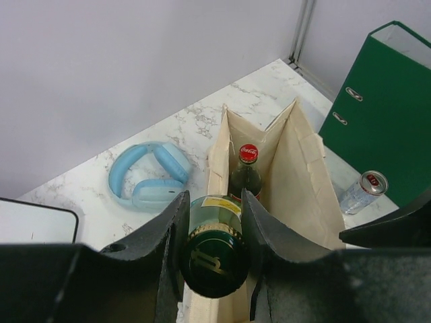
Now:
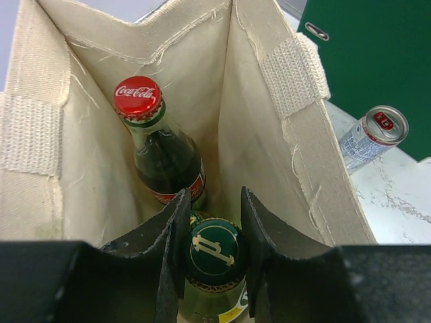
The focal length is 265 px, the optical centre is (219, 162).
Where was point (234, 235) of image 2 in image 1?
on the gripper
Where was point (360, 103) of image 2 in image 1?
[367, 166]
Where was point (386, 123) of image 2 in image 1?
[374, 181]
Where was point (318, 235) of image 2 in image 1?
[315, 220]
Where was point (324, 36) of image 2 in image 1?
[344, 121]
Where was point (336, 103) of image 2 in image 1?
[349, 163]
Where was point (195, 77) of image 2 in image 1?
[268, 144]
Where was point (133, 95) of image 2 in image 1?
[247, 151]
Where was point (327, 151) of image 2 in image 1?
[322, 185]
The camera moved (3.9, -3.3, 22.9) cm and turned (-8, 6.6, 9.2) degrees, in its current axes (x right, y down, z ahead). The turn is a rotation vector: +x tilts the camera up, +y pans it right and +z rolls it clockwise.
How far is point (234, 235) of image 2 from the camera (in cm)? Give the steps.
Same point in image 1: it moves with the camera, so can't triangulate
Depth by eye ≈ 8.4 cm
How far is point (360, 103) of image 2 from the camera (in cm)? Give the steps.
Same point in image 1: (367, 166)
Lens distortion: small
With the camera's turn undone = (367, 166) rotated by (8, -6.6, -9.2) degrees = (327, 109)
Shift in x = 327 − 360 = -33 px
Pixels from centre = 327 − 219 = 108 px
Depth = (focal length × move right − pixels from centre × move ahead) ÷ shift = (265 × 3.9 − 108 × 22.9) ÷ (-33) = (1033.5 − 2473.2) ÷ (-33) = -1439.7 ÷ (-33) = 43.6 cm
